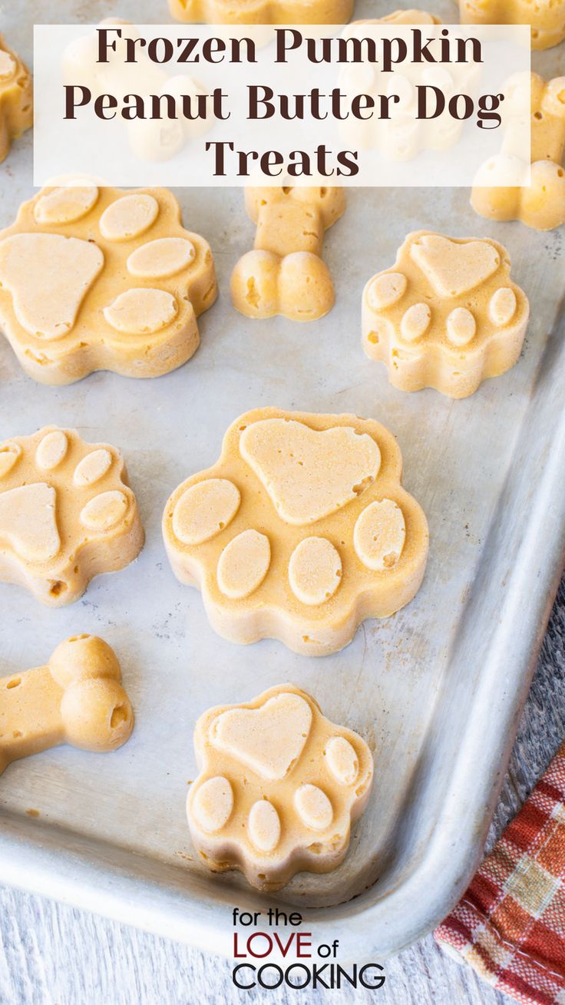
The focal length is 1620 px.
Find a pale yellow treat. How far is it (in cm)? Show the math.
Location: (298, 530)
Opposite edges: (167, 550), (422, 513)
Span in pixels = sqrt((422 - 167)^2 + (550 - 513)^2) = 258 px
Physical span ≈ 5.4 cm
Distance from the camera = focal length * physical span / span in pixels = 1620 * 5.4 / 258 = 33.9 cm
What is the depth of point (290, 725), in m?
0.321
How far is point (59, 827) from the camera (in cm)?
32.9
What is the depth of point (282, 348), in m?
0.372
